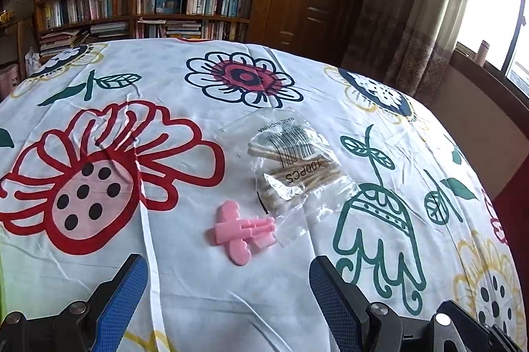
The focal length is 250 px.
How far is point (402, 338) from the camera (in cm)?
5.2
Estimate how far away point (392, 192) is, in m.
0.201
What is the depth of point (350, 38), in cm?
142.2
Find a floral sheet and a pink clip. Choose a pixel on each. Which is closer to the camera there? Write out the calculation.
Floral sheet: pixel (102, 162), depth: about 17.6 cm
Pink clip: pixel (231, 230), depth: about 15.5 cm
Compare the depths: 15.5 < 17.6
Closer: pink clip
